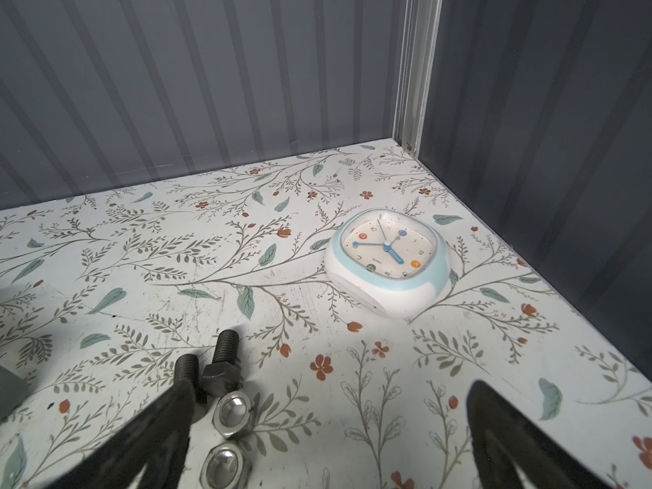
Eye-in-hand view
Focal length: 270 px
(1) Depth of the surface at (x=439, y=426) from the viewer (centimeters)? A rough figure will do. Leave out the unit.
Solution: 17
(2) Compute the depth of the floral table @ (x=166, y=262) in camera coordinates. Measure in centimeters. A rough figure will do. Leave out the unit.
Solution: 29
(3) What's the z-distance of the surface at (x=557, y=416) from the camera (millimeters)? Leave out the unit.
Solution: 172
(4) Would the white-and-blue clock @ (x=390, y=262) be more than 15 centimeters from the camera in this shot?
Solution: Yes.
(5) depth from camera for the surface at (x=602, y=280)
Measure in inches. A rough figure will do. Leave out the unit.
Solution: 9
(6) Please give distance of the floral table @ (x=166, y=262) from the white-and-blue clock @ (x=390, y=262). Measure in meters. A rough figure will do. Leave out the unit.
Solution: 0.23
